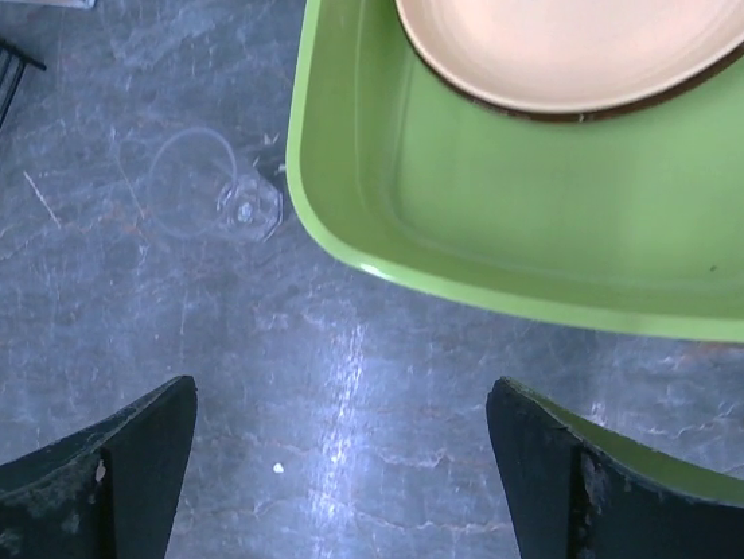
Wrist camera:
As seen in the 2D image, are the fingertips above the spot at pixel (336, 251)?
no

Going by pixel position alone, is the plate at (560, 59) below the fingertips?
no

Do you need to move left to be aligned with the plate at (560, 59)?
no

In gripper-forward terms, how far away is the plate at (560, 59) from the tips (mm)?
206 mm

